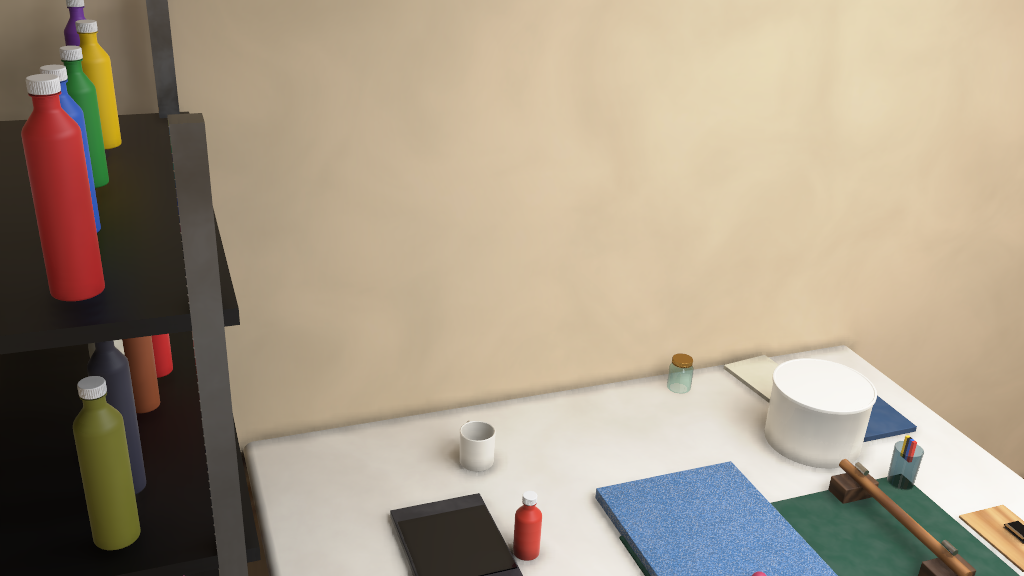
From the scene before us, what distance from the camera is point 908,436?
95.39 inches

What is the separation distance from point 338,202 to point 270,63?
36.2cm

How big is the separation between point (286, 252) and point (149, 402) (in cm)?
68.2

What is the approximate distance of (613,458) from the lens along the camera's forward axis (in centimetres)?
250.1

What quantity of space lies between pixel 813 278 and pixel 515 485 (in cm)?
118.3

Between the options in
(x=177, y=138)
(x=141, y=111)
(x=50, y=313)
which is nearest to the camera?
(x=177, y=138)

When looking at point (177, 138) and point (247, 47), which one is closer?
point (177, 138)

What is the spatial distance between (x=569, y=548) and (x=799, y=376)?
0.821m

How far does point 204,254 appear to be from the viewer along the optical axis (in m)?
1.212

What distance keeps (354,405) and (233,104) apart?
2.823 feet

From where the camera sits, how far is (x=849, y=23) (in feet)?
8.477

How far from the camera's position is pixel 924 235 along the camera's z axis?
3024 millimetres

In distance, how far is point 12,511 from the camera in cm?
148.0

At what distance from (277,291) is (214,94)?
0.500 m

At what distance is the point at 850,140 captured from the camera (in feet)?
9.046

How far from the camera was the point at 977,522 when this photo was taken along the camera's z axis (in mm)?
2324

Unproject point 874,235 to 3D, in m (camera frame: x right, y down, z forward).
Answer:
(1.106, -0.160, 2.949)

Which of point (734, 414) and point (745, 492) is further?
point (734, 414)

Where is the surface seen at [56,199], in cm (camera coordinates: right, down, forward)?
(-54.1, -10.5, 114.8)

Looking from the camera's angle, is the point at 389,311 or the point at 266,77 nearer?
the point at 266,77

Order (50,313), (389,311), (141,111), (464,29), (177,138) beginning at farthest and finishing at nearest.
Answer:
1. (389,311)
2. (464,29)
3. (141,111)
4. (50,313)
5. (177,138)

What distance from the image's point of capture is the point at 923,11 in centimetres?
265.2

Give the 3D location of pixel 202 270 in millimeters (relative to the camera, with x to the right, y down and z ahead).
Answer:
(-391, -22, 1220)
